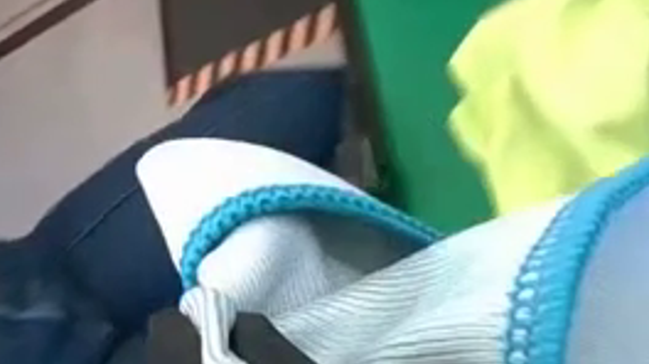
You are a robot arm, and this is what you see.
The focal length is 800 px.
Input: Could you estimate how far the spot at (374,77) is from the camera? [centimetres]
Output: 67.9 cm
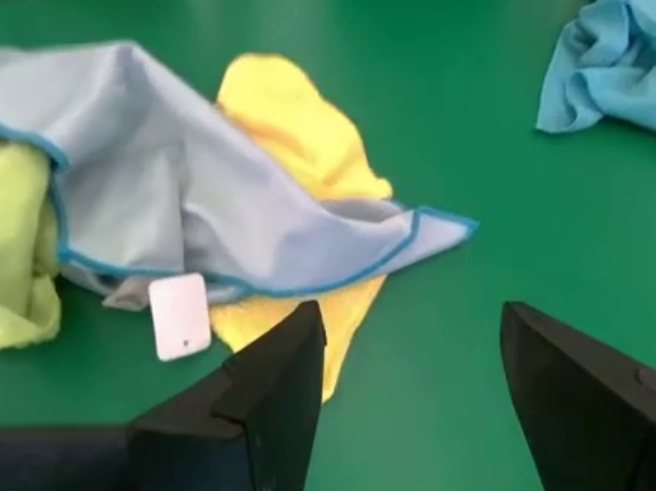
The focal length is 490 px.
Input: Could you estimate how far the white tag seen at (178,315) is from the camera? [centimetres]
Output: 31.0 cm
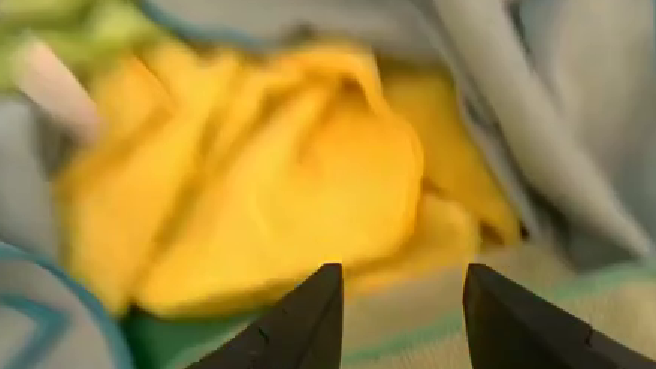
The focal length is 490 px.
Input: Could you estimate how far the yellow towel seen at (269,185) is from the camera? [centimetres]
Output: 21.6 cm
